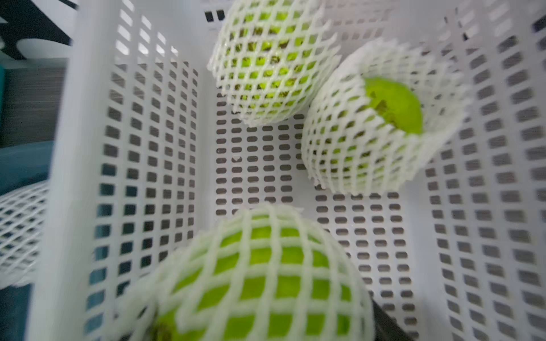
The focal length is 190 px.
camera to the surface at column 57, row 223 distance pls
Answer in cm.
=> around 8.6 cm
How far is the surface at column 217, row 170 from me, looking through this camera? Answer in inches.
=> around 7.4 in
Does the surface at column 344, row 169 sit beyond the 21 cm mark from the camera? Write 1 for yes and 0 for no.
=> 0
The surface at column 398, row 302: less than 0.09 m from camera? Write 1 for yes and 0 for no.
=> 0
